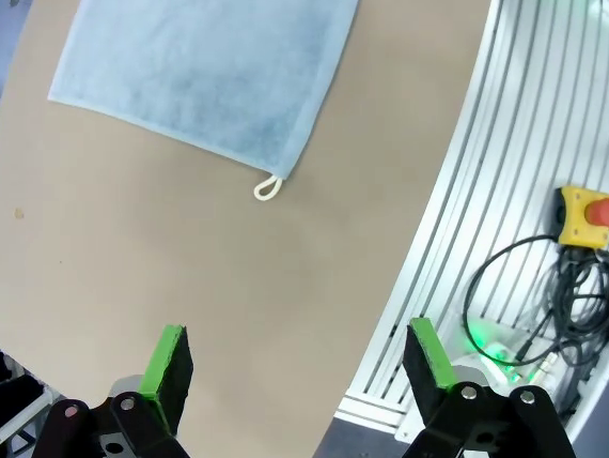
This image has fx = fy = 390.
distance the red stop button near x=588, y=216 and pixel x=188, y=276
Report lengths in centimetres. 51
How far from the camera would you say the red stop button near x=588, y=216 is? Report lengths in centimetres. 42
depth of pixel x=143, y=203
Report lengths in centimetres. 42
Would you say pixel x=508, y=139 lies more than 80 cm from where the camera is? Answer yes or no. No
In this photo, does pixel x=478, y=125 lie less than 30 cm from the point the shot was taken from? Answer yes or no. No
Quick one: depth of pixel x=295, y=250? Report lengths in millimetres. 403
